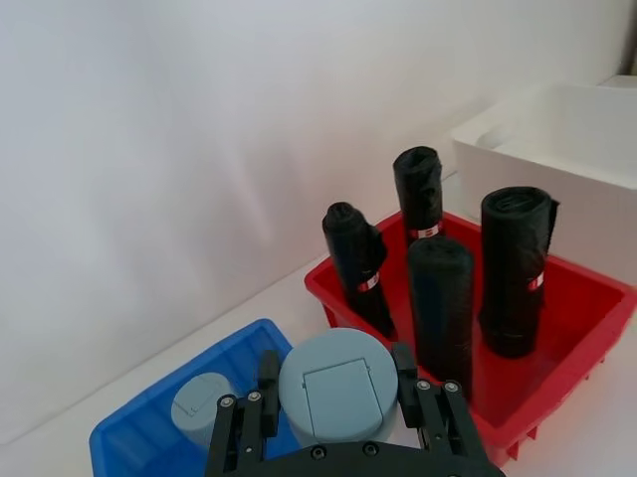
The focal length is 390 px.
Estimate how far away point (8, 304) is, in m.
0.360
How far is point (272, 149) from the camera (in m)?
0.447
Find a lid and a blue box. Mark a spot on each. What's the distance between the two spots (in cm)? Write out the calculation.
Lid: at (338, 386), depth ≈ 16.1 cm
Blue box: at (124, 442), depth ≈ 33.6 cm
Difference in the image plane ≈ 21.3 cm
Depth difference = 33.6 - 16.1 = 17.5 cm
Distance = √(difference in the image plane² + depth difference²) = √(21.3² + 17.5²) = 27.6 cm
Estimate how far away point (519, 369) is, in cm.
34.7
